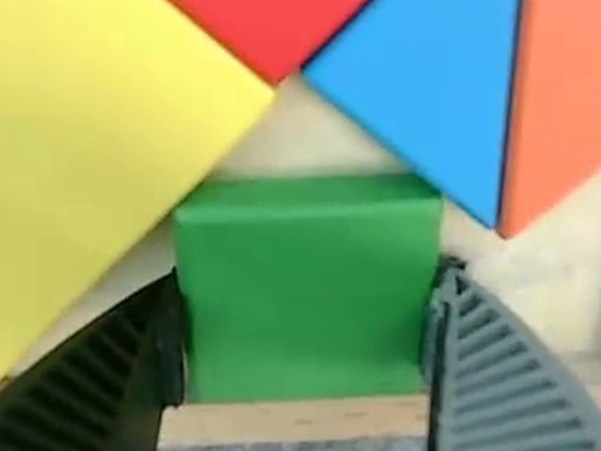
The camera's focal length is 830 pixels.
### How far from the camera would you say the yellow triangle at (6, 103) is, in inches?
Around 3.7 in.

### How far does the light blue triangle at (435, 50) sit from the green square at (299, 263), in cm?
Around 3.3 cm.

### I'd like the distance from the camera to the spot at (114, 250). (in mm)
Around 105 mm.

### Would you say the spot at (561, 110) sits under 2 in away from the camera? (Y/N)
N.

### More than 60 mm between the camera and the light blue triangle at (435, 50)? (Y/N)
Y.

